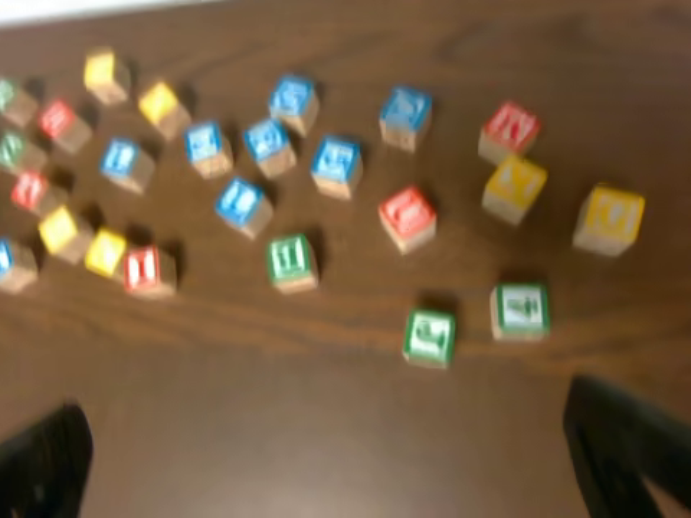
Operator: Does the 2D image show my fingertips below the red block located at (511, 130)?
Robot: Yes.
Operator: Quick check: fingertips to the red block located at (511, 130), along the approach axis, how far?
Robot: 266 millimetres more.
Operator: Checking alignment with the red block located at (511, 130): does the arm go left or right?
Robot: Right.
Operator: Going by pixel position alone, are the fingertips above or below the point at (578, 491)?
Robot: In the picture, the fingertips are above the point at (578, 491).
